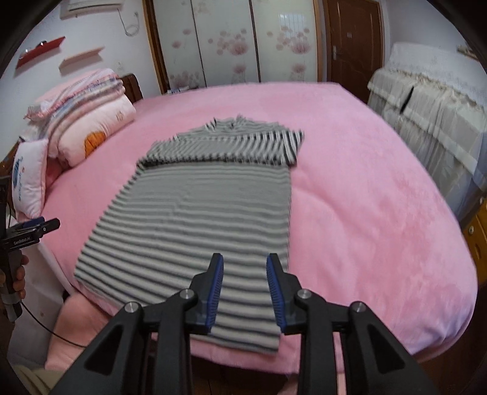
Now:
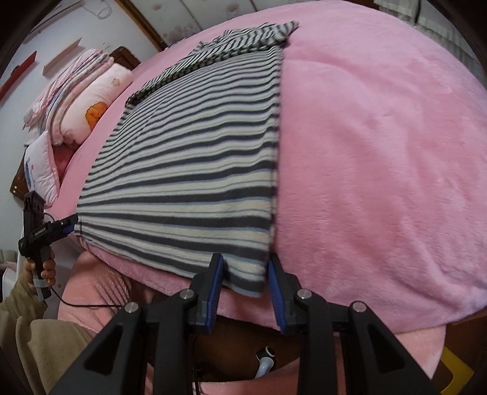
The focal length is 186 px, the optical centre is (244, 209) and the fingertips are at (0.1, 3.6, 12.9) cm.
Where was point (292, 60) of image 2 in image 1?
[298, 190]
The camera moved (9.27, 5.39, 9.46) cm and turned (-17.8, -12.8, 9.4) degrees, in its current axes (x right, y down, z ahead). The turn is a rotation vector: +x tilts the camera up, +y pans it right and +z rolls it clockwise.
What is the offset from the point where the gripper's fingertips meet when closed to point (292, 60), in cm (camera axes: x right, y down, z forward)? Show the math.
Match in image 1: (298, 190)
Lens distortion: too large to triangulate
Depth by eye ≈ 19.1 cm
Right of the camera ≈ 6.6 cm
Down from the camera ≈ -20.8 cm
Offset = (right, down, depth) − fingertips = (6.6, -20.8, 19.1) − (0.1, 3.6, 12.9) = (6.5, -24.4, 6.2) cm
Between the fingers? no
